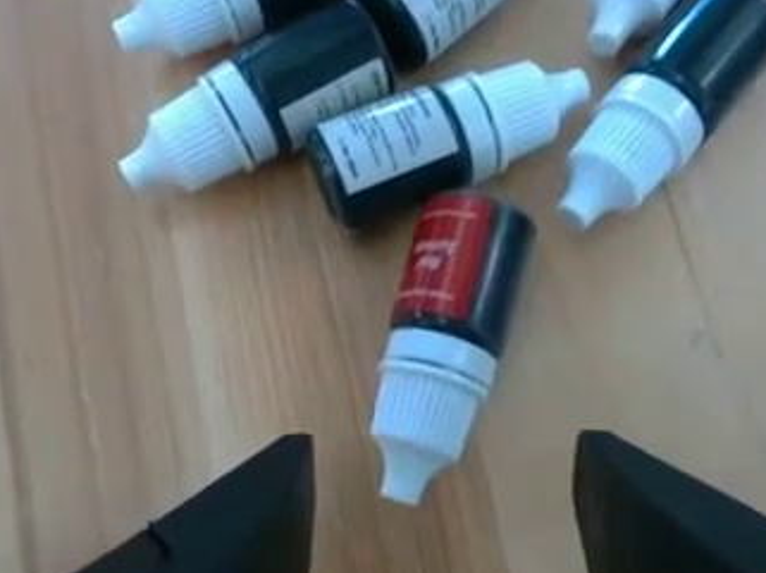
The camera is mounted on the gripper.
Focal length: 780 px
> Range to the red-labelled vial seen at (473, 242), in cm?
11.8 centimetres.
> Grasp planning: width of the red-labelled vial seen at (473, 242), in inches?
0.7 inches.
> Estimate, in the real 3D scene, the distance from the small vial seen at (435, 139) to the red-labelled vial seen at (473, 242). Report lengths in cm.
1.8 centimetres.
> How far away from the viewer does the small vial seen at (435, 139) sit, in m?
0.123 metres.
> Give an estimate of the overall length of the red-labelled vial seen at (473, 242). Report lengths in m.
0.049 metres.
